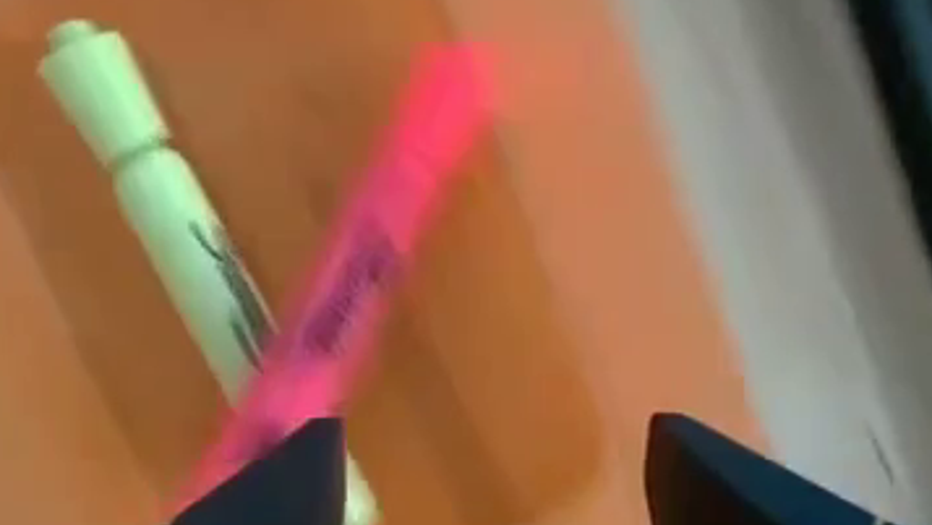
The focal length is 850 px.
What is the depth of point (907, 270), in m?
0.221
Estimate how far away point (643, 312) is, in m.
0.210
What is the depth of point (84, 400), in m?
0.194
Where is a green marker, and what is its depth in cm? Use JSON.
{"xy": [87, 69], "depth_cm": 16.6}
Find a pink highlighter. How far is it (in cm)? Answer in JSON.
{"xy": [325, 340], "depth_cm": 17.9}
